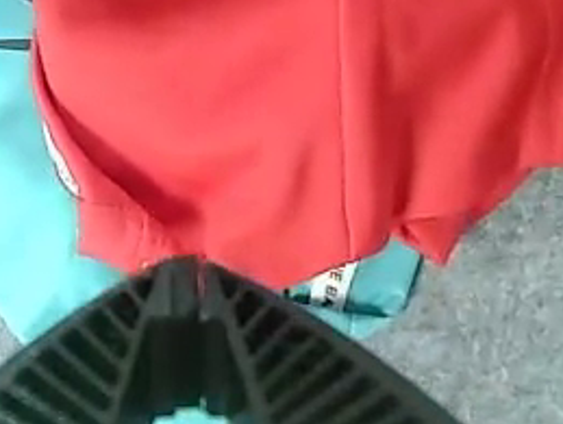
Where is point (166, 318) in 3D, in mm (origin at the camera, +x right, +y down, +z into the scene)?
(-14, 13, 118)

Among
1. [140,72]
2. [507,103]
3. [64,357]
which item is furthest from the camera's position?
[507,103]

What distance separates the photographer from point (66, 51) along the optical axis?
23.6 cm

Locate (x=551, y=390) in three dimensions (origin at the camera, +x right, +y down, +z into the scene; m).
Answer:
(0.075, 0.049, 0.281)

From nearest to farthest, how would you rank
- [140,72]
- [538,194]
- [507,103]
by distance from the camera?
[140,72] → [507,103] → [538,194]

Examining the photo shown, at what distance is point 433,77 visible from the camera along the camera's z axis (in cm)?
24.2

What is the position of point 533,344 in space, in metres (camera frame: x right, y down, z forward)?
(0.071, 0.037, 0.282)

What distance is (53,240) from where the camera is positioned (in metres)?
0.273

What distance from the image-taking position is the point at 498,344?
284 millimetres

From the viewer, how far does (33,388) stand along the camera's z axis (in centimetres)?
10.4

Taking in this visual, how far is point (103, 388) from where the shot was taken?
0.104m

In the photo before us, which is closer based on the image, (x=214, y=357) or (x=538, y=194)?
(x=214, y=357)

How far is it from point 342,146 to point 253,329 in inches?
4.69

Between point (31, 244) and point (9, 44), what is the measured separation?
56mm

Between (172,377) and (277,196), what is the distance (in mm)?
113

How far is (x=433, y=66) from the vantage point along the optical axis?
241 millimetres

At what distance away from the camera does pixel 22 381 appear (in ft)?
0.341

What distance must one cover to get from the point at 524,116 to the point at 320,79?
70 millimetres

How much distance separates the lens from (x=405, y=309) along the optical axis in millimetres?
289

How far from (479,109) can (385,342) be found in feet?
0.256

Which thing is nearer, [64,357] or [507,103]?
[64,357]

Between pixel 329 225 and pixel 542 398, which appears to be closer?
pixel 329 225
